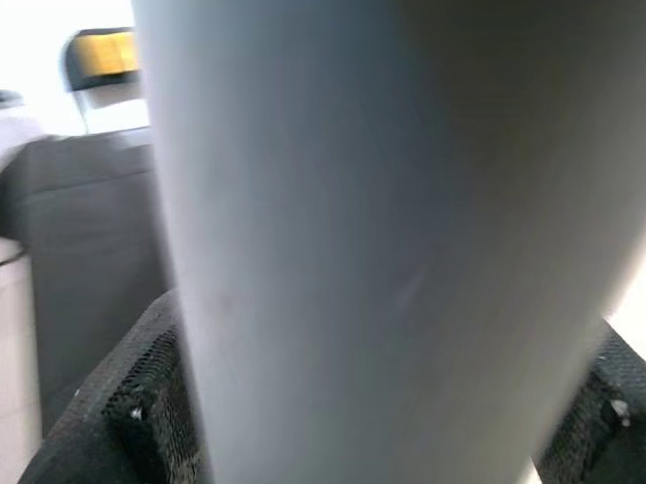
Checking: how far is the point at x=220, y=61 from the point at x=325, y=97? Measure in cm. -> 2.7 centimeters
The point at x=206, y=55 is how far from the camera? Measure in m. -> 0.070 meters
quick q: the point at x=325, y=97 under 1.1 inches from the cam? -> No
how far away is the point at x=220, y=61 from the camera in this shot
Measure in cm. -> 6.0 centimeters
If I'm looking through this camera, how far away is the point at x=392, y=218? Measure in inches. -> 1.9 inches
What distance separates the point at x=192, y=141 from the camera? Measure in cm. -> 8.1 centimeters
